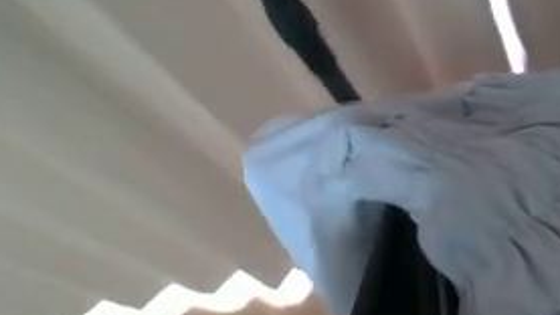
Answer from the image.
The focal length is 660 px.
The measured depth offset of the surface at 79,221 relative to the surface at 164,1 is 392 mm.
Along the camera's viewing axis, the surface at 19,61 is 876 mm out.
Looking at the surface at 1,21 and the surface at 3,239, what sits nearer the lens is the surface at 1,21.
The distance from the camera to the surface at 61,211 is 1153 mm.
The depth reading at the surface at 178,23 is 817 mm.
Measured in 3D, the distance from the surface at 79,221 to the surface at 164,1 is 523 mm.
